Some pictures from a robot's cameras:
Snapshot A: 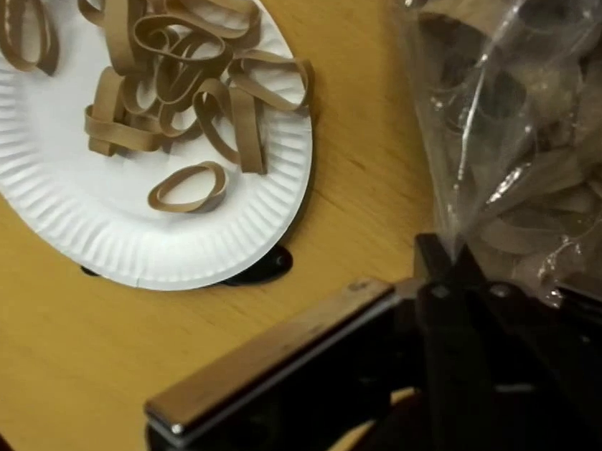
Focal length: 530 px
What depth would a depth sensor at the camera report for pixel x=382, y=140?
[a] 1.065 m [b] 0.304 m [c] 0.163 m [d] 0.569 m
b

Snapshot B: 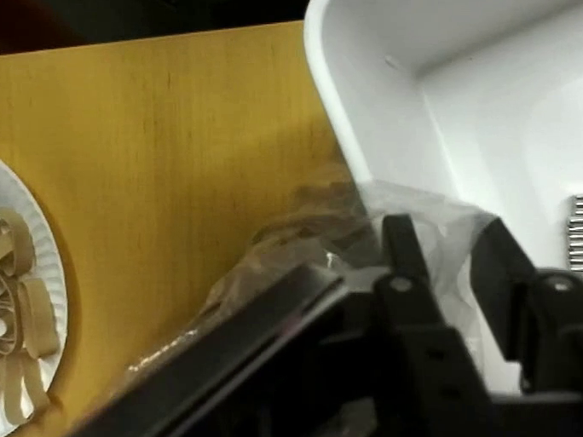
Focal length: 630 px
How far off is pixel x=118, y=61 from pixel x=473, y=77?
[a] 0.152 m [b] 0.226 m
b

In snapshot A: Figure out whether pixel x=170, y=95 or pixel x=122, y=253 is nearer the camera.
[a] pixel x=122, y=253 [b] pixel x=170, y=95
b

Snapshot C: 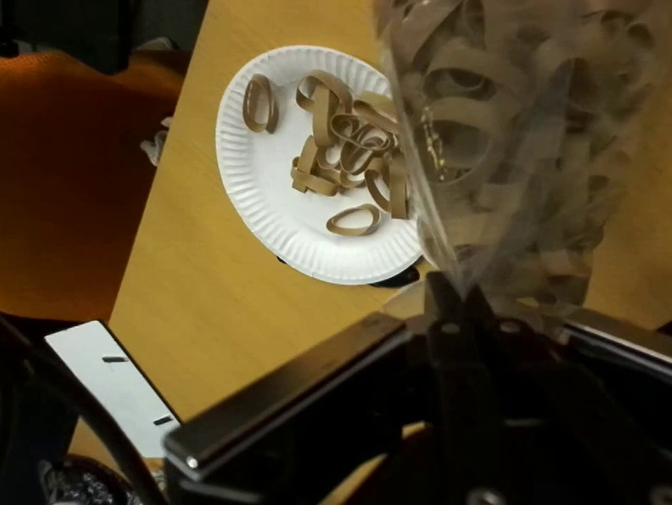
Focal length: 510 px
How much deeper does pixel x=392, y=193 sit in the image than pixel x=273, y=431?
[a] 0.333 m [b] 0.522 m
a

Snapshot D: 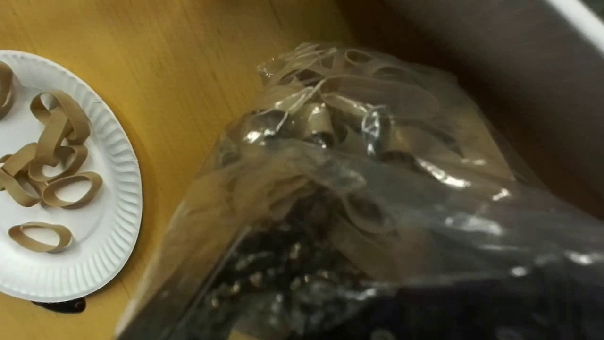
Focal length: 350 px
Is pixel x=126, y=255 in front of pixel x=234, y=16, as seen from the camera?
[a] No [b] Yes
a

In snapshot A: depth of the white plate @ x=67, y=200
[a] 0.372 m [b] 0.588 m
a

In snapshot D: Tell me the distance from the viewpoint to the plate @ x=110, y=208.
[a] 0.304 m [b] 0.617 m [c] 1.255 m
a

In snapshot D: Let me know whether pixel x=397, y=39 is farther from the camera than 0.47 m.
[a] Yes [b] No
b

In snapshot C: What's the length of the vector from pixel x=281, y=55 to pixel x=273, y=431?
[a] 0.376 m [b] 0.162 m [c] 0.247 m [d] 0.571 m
a

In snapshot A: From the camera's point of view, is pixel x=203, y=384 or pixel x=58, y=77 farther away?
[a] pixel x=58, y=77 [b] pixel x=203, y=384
a

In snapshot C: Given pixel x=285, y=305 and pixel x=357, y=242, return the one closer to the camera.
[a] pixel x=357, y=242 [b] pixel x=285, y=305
a

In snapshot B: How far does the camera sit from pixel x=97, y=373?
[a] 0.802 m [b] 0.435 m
b

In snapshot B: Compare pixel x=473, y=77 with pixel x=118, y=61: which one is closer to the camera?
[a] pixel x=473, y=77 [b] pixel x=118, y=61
a

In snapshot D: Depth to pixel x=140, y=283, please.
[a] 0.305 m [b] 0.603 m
a

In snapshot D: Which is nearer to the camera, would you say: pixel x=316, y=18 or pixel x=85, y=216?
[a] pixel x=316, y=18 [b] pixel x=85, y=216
a

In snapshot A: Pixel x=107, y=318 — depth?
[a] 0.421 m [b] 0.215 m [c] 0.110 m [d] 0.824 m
a

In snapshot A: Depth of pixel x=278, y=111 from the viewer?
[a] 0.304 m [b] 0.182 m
a

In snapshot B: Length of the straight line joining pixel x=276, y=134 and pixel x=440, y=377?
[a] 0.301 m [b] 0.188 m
a

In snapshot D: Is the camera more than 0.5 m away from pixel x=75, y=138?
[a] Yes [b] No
b

